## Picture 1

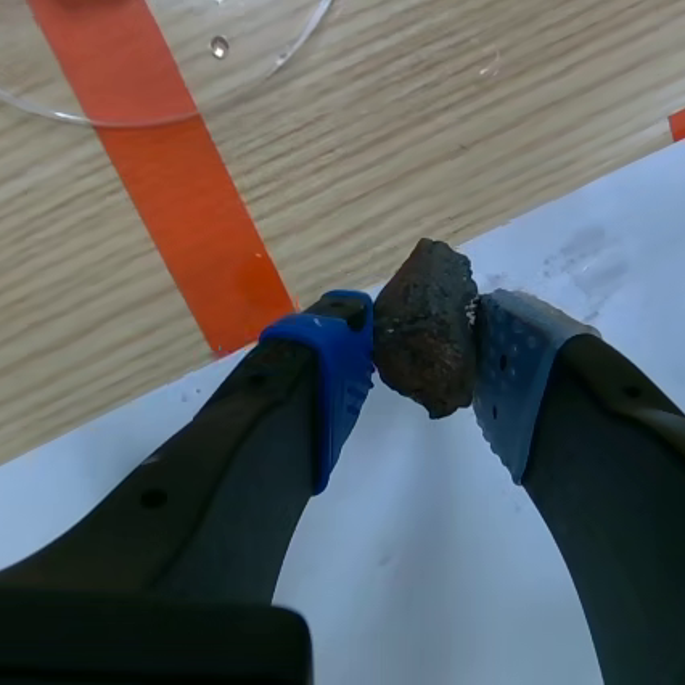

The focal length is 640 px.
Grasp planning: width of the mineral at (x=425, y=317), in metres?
about 0.021 m

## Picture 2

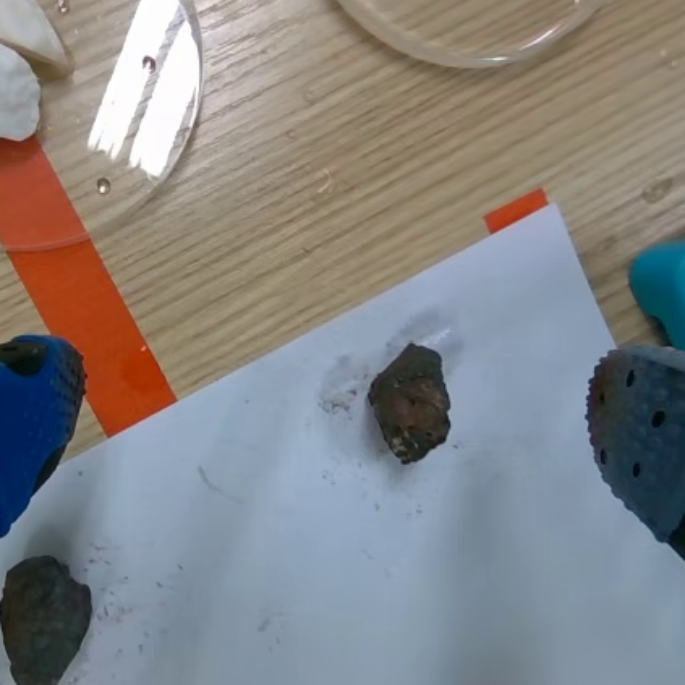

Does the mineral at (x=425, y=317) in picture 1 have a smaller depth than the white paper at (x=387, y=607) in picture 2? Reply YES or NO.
YES

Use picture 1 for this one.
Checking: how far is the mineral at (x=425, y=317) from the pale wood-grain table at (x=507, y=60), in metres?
about 0.059 m

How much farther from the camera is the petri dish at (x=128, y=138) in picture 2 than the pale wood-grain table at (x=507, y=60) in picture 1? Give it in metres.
0.025 m

